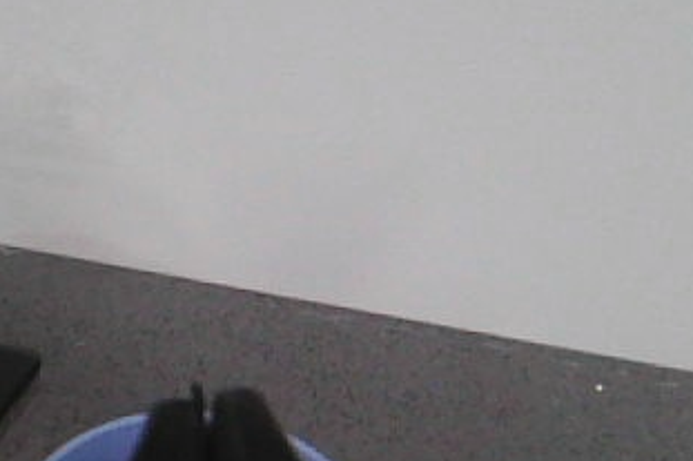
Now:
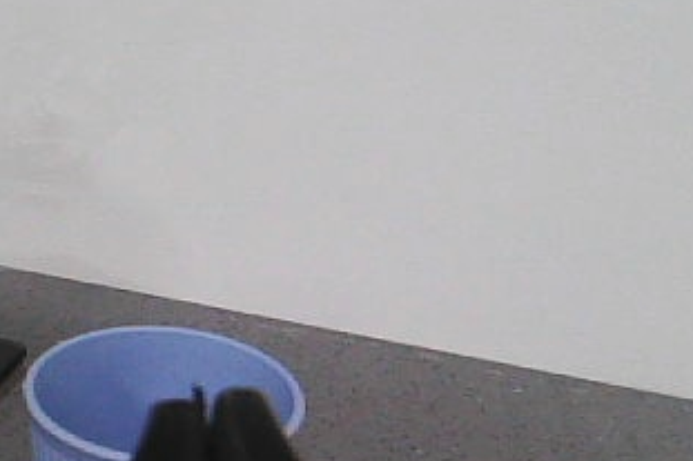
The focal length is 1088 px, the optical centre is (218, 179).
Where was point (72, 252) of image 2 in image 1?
[91, 233]
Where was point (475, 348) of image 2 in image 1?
[548, 335]
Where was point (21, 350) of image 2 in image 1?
[35, 361]
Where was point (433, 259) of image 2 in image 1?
[500, 239]
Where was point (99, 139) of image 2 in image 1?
[115, 109]
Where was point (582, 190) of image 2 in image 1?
[678, 161]
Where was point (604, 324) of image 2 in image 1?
out of view
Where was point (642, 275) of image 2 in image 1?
out of view
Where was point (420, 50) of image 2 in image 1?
[485, 2]
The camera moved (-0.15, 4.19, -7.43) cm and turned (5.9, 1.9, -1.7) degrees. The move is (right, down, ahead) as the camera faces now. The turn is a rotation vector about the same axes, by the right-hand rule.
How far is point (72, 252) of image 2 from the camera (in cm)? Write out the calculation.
In image 1: (91, 233)
Lens distortion: small
Corrected for the turn = (91, 233) rotated by (-5.9, -1.9, 1.7) degrees = (49, 342)
Disparity in y = 342 - 252 = 90 px
Pixels from centre = 342 - 179 = 163 px
Depth = (focal length * move down - pixels from centre * move ahead) / disparity = (1088 * 4.19 - 163 * (-7.43)) / 90 = (4558.72 - (-1211.09)) / 90 = 5769.81 / 90 = 64.1 cm
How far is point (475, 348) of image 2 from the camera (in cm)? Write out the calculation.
In image 1: (548, 335)
Lens distortion: small
Corrected for the turn = (548, 335) rotated by (-5.9, -1.9, 1.7) degrees = (509, 459)
Disparity in y = 459 - 348 = 111 px
Pixels from centre = 459 - 179 = 280 px
Depth = (focal length * move down - pixels from centre * move ahead) / disparity = (1088 * 4.19 - 280 * (-7.43)) / 111 = (4558.72 - (-2080.4)) / 111 = 6639.12 / 111 = 59.8 cm
